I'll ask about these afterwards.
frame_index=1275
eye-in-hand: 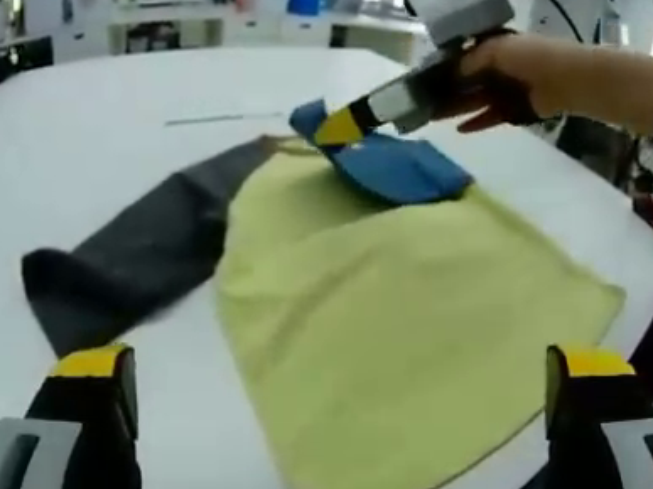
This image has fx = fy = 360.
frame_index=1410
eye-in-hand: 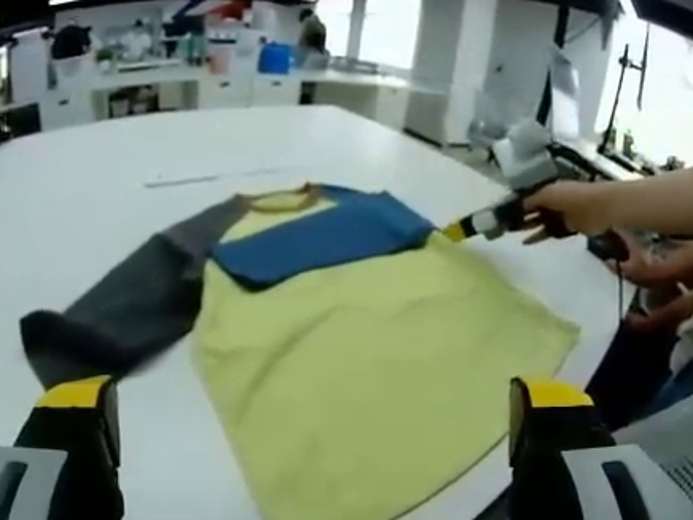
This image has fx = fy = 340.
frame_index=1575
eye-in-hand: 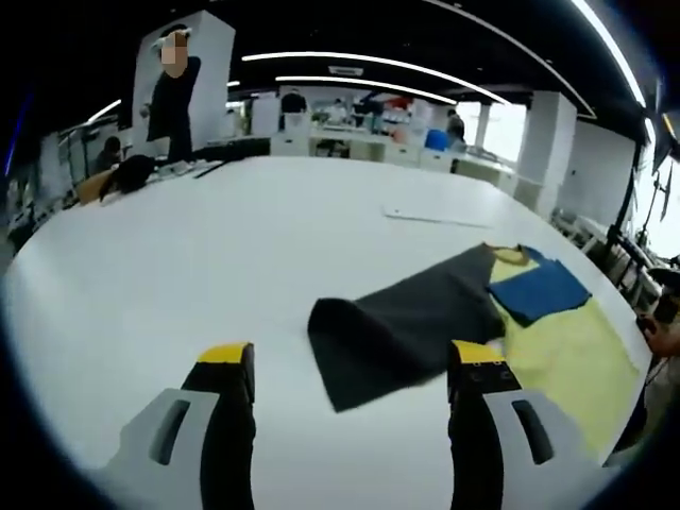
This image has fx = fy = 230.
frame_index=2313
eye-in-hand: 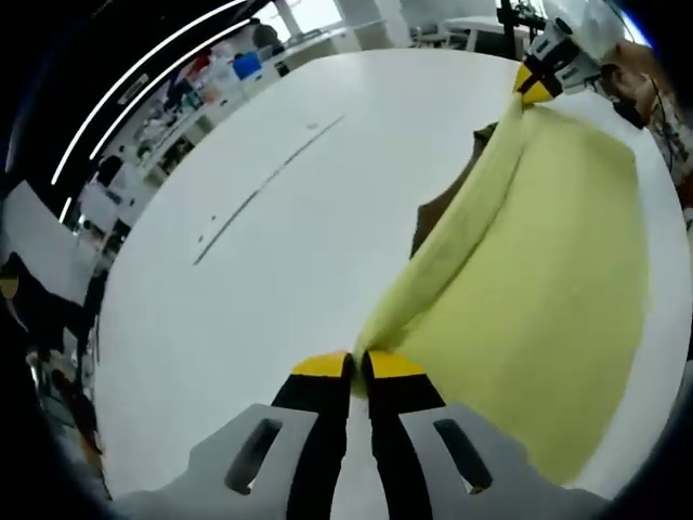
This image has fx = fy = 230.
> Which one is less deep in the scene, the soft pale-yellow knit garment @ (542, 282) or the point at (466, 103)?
the soft pale-yellow knit garment @ (542, 282)
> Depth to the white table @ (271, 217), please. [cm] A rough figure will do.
23 centimeters
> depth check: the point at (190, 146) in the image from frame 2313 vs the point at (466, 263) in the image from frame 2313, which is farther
the point at (190, 146) in the image from frame 2313
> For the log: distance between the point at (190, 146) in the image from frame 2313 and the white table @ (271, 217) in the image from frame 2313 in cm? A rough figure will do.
450 centimeters
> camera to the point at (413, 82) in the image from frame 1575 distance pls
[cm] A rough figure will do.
451 centimeters
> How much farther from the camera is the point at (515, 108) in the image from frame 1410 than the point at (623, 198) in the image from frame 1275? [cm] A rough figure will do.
335 centimeters
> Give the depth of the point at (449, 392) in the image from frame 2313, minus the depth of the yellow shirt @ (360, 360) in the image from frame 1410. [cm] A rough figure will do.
-17 centimeters
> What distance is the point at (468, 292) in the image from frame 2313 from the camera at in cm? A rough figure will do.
13 centimeters
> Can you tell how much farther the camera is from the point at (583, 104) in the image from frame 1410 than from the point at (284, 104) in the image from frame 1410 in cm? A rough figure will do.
77 centimeters
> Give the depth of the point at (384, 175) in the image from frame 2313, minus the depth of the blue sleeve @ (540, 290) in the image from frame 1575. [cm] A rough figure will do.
-7 centimeters
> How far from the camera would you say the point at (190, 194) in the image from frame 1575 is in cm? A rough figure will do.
50 centimeters
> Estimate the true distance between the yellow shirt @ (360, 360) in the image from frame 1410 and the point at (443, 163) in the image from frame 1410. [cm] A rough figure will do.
65 centimeters
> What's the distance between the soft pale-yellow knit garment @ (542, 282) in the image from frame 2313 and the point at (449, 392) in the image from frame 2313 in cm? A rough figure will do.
9 centimeters
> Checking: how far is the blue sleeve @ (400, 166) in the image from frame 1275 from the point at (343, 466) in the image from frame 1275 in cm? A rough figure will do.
36 centimeters
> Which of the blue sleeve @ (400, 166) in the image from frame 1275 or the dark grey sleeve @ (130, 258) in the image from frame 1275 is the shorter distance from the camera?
the dark grey sleeve
